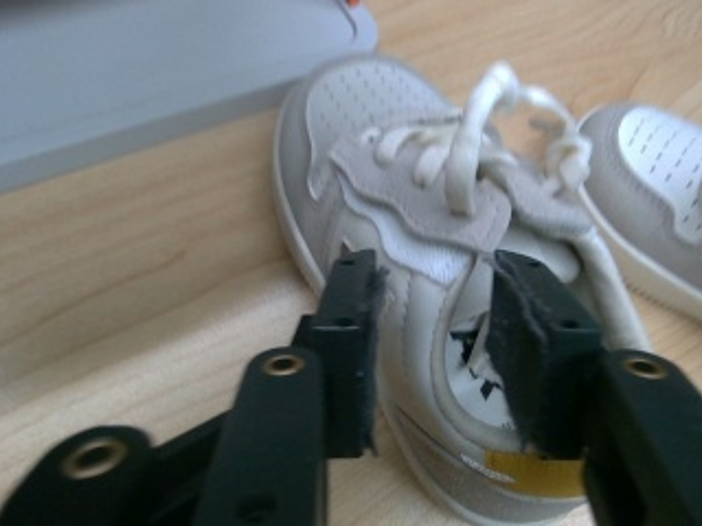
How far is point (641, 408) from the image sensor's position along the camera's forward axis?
58mm

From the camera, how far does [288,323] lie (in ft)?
0.530

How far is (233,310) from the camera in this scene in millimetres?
162

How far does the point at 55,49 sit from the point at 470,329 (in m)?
0.187

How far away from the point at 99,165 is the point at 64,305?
0.053 metres

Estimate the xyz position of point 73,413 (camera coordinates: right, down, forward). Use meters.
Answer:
(-0.080, 0.044, 0.144)

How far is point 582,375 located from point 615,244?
124mm

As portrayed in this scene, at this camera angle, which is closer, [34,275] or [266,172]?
[34,275]

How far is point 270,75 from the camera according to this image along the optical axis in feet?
0.629

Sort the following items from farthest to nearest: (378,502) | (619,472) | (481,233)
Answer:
(378,502) > (481,233) > (619,472)

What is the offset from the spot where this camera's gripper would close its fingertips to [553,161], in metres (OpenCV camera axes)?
(0.038, -0.036, 0.016)

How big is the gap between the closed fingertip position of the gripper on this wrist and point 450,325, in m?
0.018

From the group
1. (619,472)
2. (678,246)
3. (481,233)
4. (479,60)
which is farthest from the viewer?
(479,60)

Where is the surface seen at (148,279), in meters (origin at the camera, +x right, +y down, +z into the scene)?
(-0.067, 0.005, 0.163)

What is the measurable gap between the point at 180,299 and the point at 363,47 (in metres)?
0.127

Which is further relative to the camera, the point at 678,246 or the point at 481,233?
the point at 678,246

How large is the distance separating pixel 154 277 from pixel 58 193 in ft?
0.154

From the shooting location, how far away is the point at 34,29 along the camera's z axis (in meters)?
0.188

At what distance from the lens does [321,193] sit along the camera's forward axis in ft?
0.454

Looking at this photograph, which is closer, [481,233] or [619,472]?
[619,472]

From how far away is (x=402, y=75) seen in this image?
164 mm

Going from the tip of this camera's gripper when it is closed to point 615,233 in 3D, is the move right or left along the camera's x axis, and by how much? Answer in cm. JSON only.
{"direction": "right", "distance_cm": 8.2}

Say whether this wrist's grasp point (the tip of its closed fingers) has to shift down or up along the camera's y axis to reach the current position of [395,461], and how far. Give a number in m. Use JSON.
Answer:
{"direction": "down", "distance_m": 0.054}

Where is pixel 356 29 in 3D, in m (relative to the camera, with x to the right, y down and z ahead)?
(0.003, -0.101, 0.206)

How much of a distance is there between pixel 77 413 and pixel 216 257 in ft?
0.201

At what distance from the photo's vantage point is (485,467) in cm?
9.1

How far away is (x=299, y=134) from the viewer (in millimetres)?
154
